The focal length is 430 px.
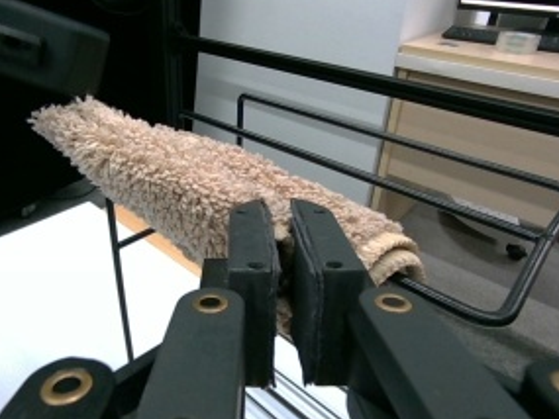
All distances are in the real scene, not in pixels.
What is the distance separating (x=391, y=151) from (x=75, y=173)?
4.068ft

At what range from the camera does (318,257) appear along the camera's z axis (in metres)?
0.081

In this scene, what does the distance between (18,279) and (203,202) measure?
46.9 centimetres

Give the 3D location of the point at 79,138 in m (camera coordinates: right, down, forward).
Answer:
(-0.082, -0.030, 0.168)

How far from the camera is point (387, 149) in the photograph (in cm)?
143.8

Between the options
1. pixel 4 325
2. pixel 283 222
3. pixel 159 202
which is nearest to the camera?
pixel 283 222

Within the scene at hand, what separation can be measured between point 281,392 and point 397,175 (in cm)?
116.2

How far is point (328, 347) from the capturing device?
81 mm

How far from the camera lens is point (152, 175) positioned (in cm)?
14.1

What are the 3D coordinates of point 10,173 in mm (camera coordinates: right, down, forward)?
(-991, -134, 1478)

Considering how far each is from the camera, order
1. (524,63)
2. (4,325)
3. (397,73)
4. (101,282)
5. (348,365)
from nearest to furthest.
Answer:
(348,365), (4,325), (101,282), (524,63), (397,73)

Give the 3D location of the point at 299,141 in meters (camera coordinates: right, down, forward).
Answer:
(0.069, -0.251, 1.591)

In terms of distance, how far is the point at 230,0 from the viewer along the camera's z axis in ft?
5.000

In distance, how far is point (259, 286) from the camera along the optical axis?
0.077m

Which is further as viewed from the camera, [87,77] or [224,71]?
[224,71]

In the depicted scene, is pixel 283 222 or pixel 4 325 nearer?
pixel 283 222

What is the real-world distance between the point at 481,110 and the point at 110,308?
2.642 feet

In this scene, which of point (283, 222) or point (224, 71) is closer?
point (283, 222)

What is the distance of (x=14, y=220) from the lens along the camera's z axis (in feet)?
5.317

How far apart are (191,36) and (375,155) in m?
0.720

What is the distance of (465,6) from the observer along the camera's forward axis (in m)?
1.489

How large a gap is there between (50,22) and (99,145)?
0.155ft

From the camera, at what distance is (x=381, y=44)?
1272 millimetres
